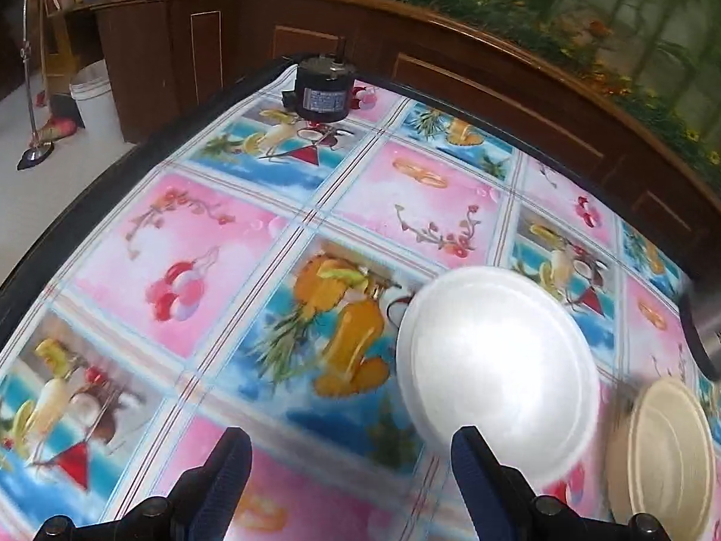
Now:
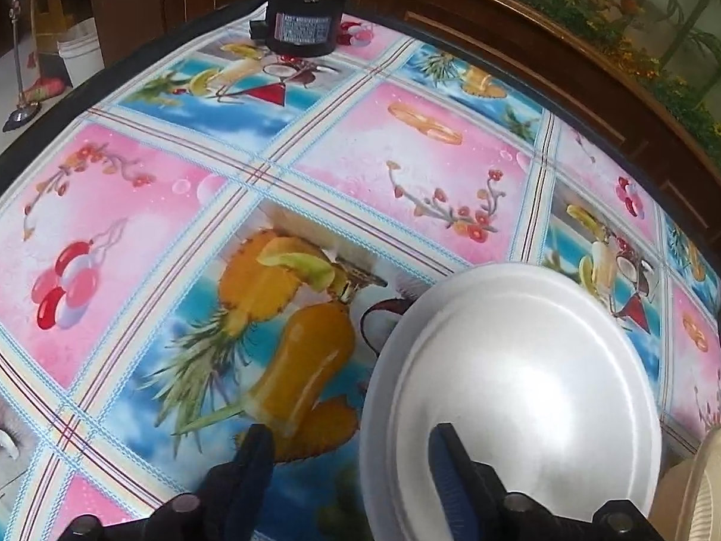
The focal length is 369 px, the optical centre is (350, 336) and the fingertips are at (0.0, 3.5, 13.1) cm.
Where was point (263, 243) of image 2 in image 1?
[319, 263]
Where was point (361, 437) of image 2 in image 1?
[393, 380]
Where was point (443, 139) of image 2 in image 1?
[433, 184]
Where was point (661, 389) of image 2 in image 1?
[616, 358]
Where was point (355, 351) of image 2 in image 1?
[384, 328]
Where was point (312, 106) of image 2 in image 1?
[339, 165]
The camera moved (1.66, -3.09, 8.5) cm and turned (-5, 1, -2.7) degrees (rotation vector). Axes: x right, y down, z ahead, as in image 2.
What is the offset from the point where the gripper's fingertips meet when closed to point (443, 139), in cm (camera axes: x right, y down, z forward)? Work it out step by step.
Match in image 1: (433, 184)
Lens distortion: too large to triangulate
Estimated depth ≈ 21.1 cm
Right of the camera ≈ 6.1 cm
Down from the camera ≈ -12.9 cm
Offset = (right, down, depth) - fingertips = (6.1, -12.9, 21.1) - (0.0, 3.5, 13.1) = (6.1, -16.4, 8.0) cm
Between the fingers? no
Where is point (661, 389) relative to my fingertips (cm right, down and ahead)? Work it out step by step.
Match in image 1: (616, 358)
Lens distortion: too large to triangulate
Estimated depth ≈ 18.3 cm
Right of the camera ≈ 21.3 cm
Down from the camera ≈ 3.7 cm
Offset = (right, down, depth) - fingertips = (21.3, 3.7, 18.3) - (0.0, 3.5, 13.1) = (21.3, 0.2, 5.2) cm
Between the fingers? no
